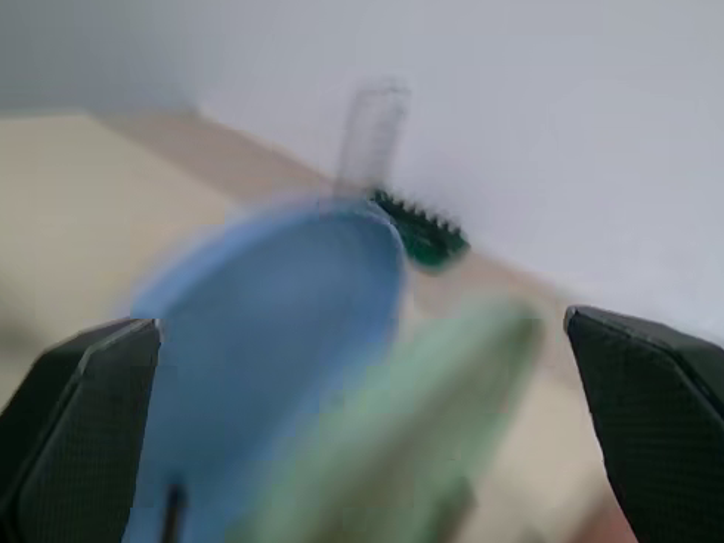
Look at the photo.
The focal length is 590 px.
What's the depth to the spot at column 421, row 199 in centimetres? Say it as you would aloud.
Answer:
seventy-seven centimetres
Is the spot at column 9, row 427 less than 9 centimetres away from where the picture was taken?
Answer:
yep
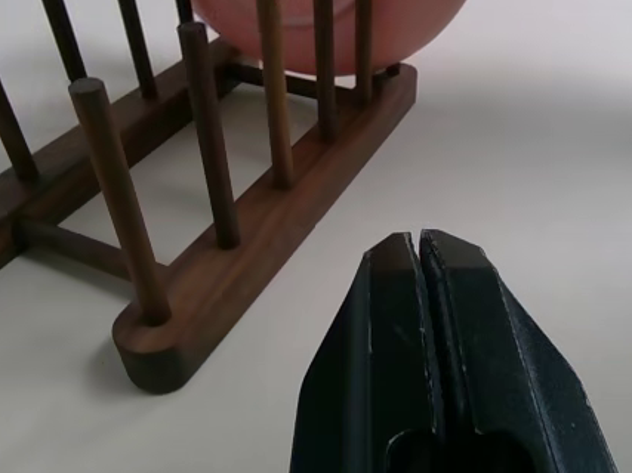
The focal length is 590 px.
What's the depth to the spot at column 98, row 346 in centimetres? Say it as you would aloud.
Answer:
twenty centimetres
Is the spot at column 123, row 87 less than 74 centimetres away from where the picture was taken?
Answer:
yep
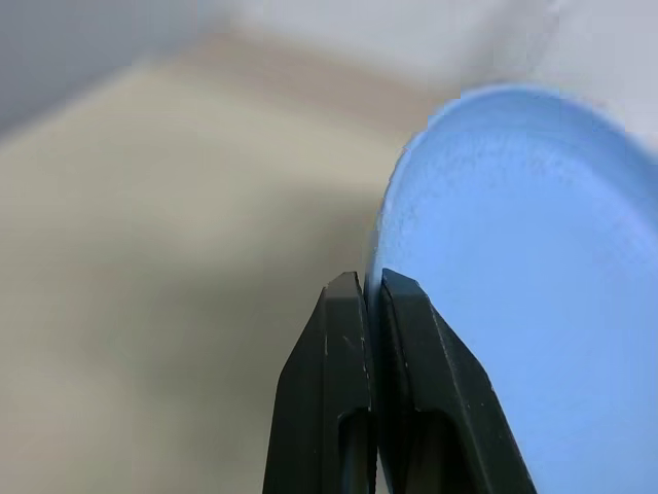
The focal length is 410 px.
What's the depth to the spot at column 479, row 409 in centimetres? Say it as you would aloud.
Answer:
six centimetres
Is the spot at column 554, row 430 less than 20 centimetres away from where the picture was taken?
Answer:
yep
